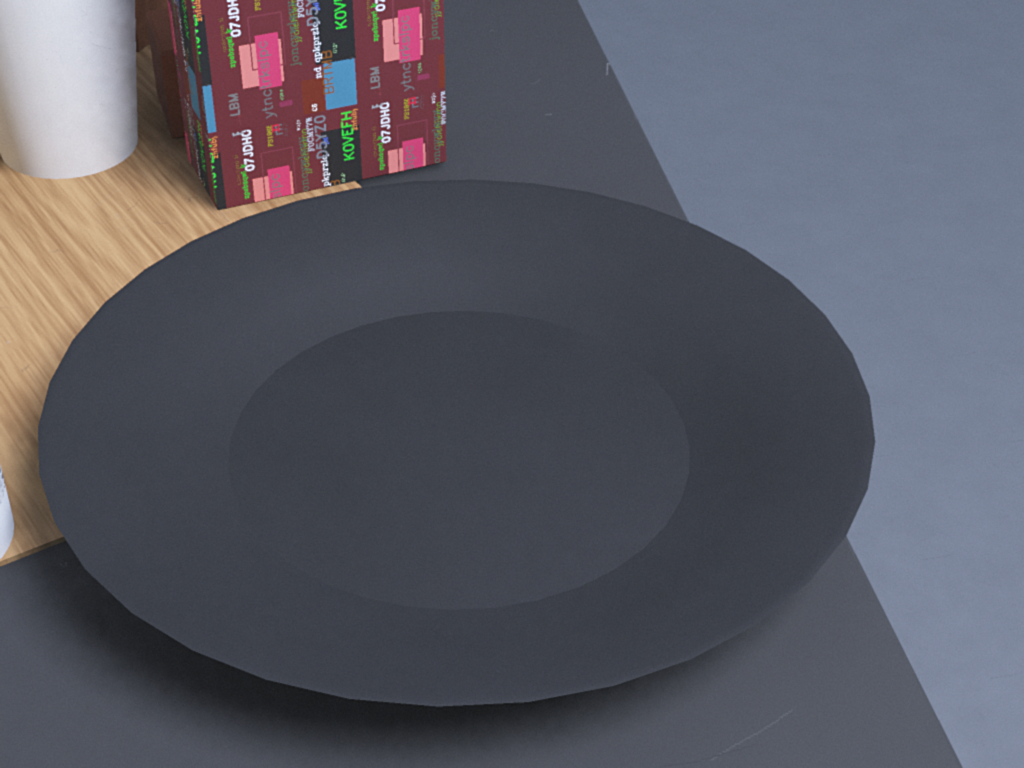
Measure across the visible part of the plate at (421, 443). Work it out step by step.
Real span ≈ 23.7 cm
Edge pixels: (38, 443), (874, 443)
Span in the image = 874 - 38 = 836 px
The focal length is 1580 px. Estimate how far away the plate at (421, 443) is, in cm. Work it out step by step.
Distance from the camera = focal length × real span / span in the image = 1580 × 23.7 / 836 = 44.8 cm
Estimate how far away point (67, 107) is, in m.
0.59
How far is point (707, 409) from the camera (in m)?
0.49
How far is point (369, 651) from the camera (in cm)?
39.9
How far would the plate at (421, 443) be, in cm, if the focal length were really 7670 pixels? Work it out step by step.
Distance from the camera = focal length × real span / span in the image = 7670 × 23.7 / 836 = 217.4 cm
